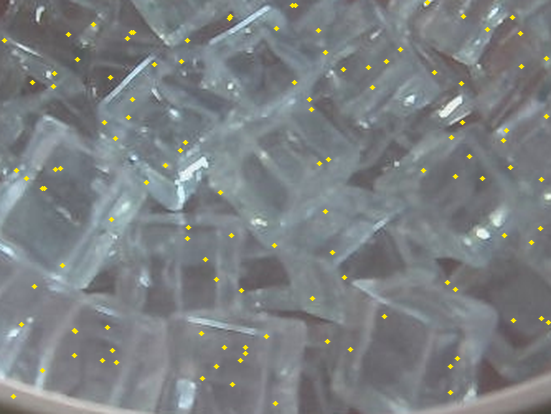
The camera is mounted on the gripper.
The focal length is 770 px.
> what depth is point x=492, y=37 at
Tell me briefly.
19.2 cm or so.
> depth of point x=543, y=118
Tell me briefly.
It's 17.1 cm away.
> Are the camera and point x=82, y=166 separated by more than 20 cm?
no
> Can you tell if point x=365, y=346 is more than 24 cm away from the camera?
no
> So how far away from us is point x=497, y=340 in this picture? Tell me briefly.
Approximately 14.4 cm.
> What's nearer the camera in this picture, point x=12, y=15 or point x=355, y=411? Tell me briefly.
Point x=355, y=411 is in front.
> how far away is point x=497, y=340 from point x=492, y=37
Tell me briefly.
Close to 8.3 cm.
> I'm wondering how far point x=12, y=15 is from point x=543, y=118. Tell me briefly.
12.8 cm
